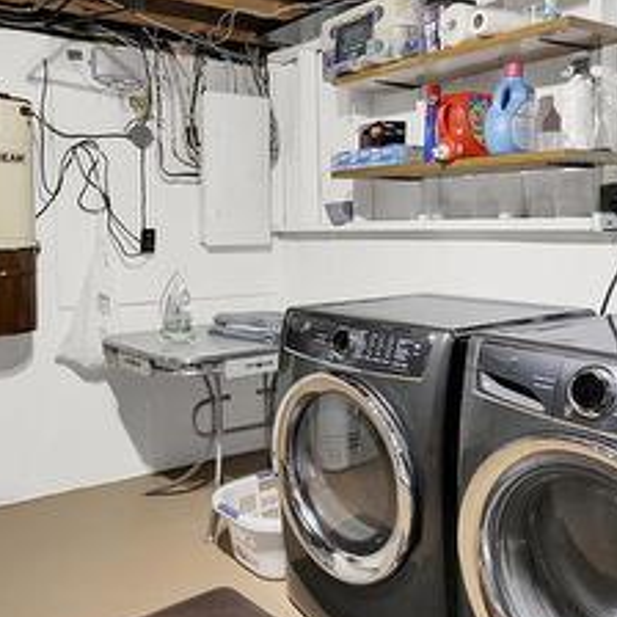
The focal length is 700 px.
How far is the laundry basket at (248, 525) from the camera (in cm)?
247.4
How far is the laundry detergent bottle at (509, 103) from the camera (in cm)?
227.9
